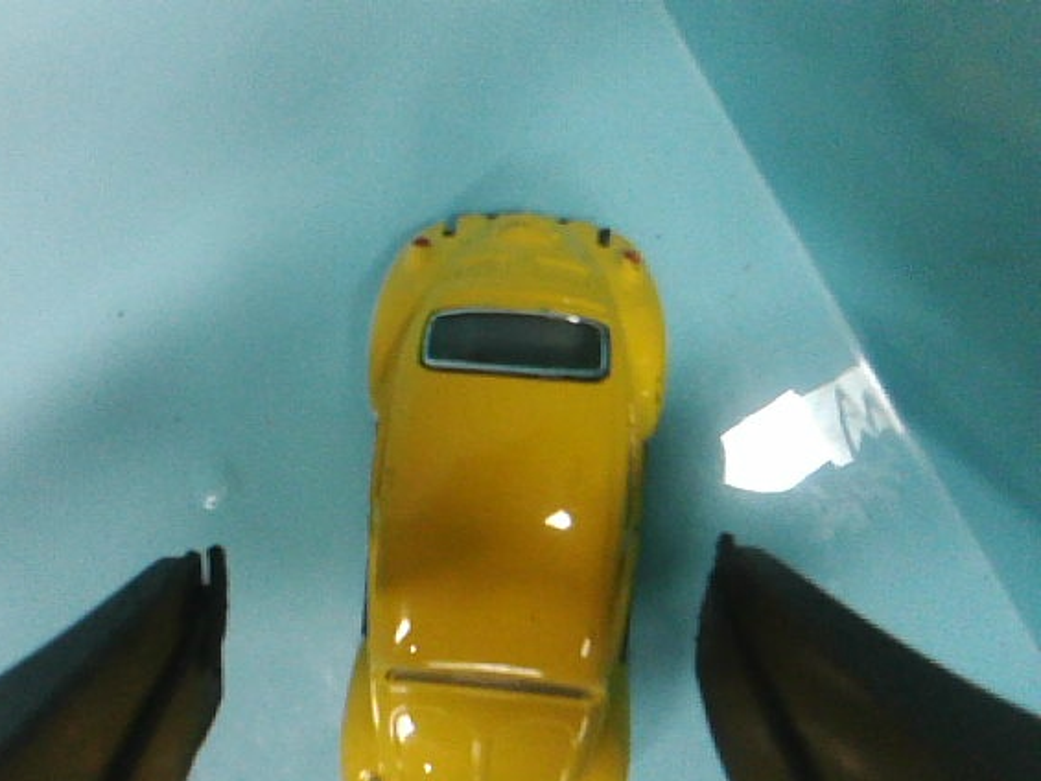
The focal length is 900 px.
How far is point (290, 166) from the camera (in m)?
0.162
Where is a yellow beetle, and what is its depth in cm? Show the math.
Position in the image: (518, 341)
Edges: (371, 516), (637, 542)
Apparent span = √((637 - 371)² + (542 - 516)²) = 267 px
Actual span ≈ 3.9 cm
Distance = focal length · actual span / apparent span = 900 · 3.9 / 267 = 13.1 cm
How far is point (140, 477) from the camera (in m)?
0.171
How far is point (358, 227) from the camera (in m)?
0.162
